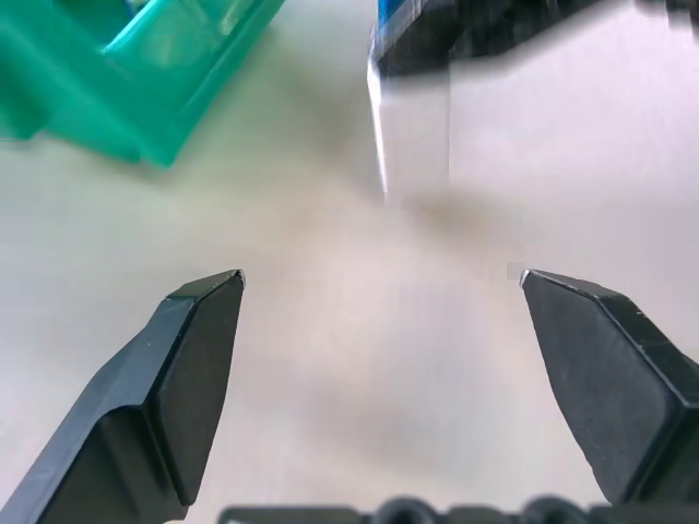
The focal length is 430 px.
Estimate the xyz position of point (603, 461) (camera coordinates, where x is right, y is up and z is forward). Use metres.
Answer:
(0.044, -0.034, 0.073)

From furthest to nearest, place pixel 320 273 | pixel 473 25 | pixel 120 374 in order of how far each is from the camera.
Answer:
pixel 320 273
pixel 473 25
pixel 120 374

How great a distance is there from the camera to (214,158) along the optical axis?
145mm

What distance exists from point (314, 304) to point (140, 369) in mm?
64

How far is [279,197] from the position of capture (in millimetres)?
140

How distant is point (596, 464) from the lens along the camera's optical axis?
7.5 centimetres

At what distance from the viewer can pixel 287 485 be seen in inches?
3.98

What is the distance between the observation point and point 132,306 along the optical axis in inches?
4.64

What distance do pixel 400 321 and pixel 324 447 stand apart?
40 mm

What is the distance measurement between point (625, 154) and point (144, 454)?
177mm

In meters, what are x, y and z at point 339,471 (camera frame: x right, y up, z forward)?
(-0.002, -0.051, 0.104)

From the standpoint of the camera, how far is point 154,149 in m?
0.118

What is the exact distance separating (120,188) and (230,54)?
5.6 cm

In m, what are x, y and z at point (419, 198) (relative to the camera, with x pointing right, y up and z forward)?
(0.023, 0.022, 0.143)

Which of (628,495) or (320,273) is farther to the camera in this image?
(320,273)

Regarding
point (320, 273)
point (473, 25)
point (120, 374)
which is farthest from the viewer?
point (320, 273)

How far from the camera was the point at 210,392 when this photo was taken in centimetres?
7.8

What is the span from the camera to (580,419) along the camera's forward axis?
0.263 feet

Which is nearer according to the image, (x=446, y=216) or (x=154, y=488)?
(x=154, y=488)

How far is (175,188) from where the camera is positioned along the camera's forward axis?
0.455 feet

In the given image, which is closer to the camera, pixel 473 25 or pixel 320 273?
pixel 473 25

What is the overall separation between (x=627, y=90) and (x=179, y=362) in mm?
196

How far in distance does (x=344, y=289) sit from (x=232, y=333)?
0.043m
